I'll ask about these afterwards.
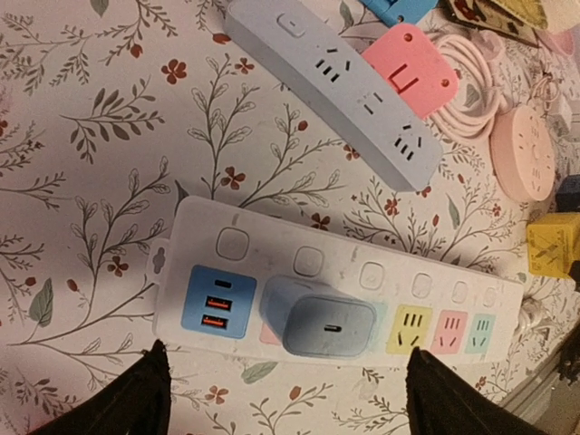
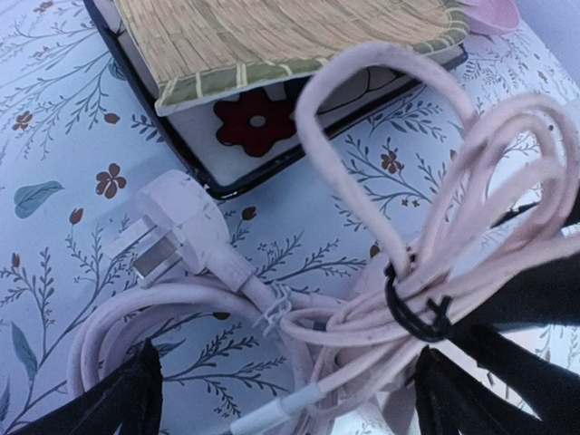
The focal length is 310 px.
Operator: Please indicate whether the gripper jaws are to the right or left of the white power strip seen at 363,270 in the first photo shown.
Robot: left
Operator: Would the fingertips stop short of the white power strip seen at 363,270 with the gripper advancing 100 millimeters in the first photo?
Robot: no
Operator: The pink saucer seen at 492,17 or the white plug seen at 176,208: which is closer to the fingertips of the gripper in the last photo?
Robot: the white plug
